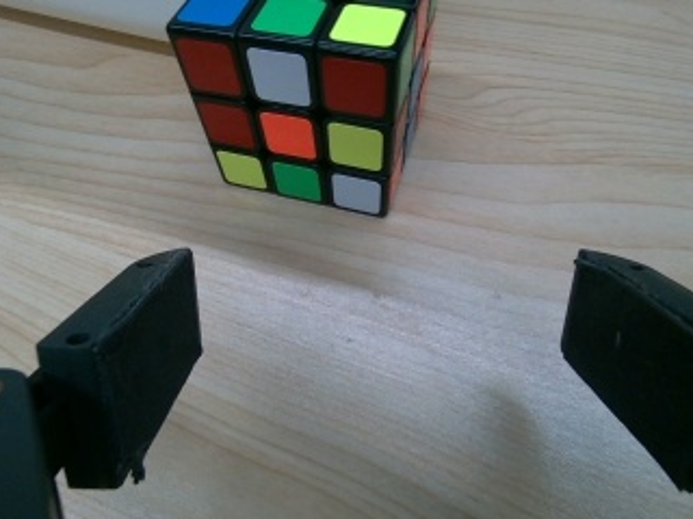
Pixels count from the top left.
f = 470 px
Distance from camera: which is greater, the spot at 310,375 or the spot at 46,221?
The spot at 46,221.
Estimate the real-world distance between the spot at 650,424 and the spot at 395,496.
Approximately 5.6cm.
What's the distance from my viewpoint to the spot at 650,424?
Approximately 7.4cm.
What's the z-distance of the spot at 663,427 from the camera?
Approximately 7.2cm.
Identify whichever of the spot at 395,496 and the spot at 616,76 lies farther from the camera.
The spot at 616,76.
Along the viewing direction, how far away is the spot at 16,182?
Approximately 16.2cm.
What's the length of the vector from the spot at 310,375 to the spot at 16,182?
Approximately 12.7cm.
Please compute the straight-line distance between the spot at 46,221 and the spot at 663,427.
Approximately 17.2cm.
